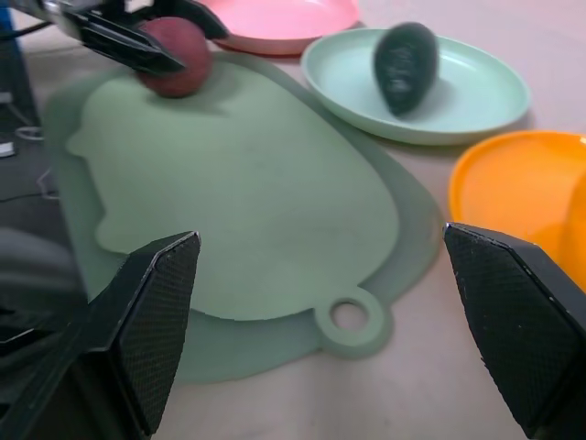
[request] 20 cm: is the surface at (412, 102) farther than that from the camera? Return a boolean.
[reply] true
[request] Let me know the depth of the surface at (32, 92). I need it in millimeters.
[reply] 312 mm
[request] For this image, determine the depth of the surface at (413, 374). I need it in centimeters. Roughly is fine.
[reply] 16 cm
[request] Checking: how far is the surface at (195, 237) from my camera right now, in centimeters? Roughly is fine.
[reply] 10 cm
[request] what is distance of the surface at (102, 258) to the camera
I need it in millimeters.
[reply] 194 mm
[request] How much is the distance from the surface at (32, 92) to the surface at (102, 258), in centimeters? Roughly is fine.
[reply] 22 cm
